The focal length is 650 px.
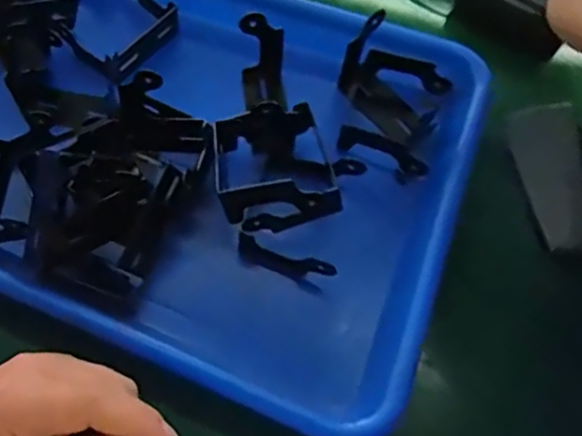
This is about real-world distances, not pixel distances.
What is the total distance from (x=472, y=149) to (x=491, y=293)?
8.4cm

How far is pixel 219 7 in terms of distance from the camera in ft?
1.405

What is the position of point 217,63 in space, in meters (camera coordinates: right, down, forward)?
(-0.053, -0.110, 0.452)

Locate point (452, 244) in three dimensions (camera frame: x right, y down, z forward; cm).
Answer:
(8.1, 1.2, 35.9)

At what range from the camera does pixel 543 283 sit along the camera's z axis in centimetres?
33.9

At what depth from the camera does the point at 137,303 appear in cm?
34.7

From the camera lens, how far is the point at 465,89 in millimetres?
403

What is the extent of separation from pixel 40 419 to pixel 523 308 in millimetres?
230

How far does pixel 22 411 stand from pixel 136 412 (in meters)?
0.046

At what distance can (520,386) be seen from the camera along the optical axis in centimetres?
33.6

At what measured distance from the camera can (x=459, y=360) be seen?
1.135 feet

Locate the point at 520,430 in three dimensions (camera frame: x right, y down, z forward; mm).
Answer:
(102, 96, 331)

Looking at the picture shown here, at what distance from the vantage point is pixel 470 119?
39.2 centimetres

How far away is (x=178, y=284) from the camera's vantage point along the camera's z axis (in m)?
0.355

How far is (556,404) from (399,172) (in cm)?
14.2

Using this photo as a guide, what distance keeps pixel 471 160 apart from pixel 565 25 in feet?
0.268

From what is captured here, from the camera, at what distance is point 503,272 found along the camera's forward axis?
0.345 metres

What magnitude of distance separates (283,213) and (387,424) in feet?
0.364
